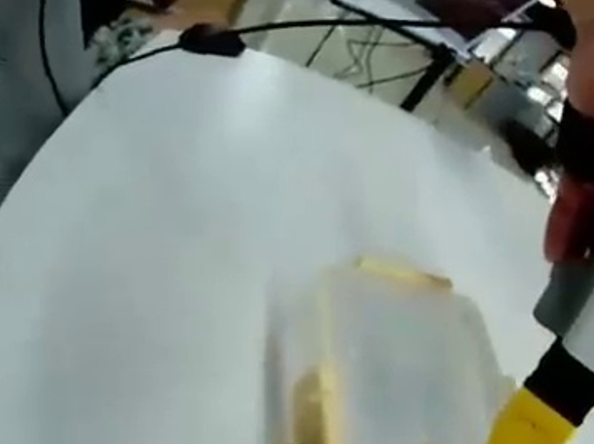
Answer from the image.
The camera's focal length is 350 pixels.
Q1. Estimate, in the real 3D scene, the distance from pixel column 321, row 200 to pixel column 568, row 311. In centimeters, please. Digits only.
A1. 24.2

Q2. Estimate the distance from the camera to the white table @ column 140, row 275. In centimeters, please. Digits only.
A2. 20.0

